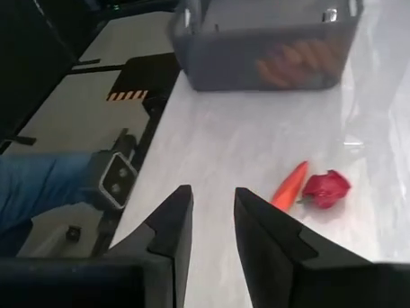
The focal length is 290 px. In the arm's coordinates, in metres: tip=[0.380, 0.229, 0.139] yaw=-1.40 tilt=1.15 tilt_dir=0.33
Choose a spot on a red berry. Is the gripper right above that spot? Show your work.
Red berry: pixel (326, 188)
Where the gripper would land: (270, 301)
Gap right in the image ~ 0.058 m
Gap up in the image ~ 0.067 m
Image right, in the arm's axes = (cos(yaw), sin(yaw)) = (cos(-1.40), sin(-1.40)) = (0.170, -0.985)
Image up, in the arm's axes = (-sin(yaw), cos(yaw)) = (0.985, 0.170)
Move = gap right * image right + gap up * image up = 0.058 * (0.170, -0.985) + 0.067 * (0.985, 0.170) = (0.076, -0.046) m
Goal = tip + move = (0.380, 0.229) + (0.076, -0.046) = (0.456, 0.183) m
Distance to move = sqrt(0.076**2 + (-0.046)**2) = 0.089 m
Lined up (within 0.02 m)? 0.089 >= 0.02, so no
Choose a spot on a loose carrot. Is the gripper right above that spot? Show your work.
Loose carrot: pixel (287, 186)
Where the gripper would land: (270, 301)
Gap right in the image ~ 0.031 m
Gap up in the image ~ 0.080 m
Image right, in the arm's axes = (cos(yaw), sin(yaw)) = (cos(-1.40), sin(-1.40)) = (0.170, -0.985)
Image up, in the arm's axes = (-sin(yaw), cos(yaw)) = (0.985, 0.170)
Move = gap right * image right + gap up * image up = 0.031 * (0.170, -0.985) + 0.080 * (0.985, 0.170) = (0.084, -0.017) m
Goal = tip + move = (0.380, 0.229) + (0.084, -0.017) = (0.464, 0.212) m
Distance to move = sqrt(0.084**2 + (-0.017)**2) = 0.086 m
Lined up (within 0.02 m)? 0.086 >= 0.02, so no
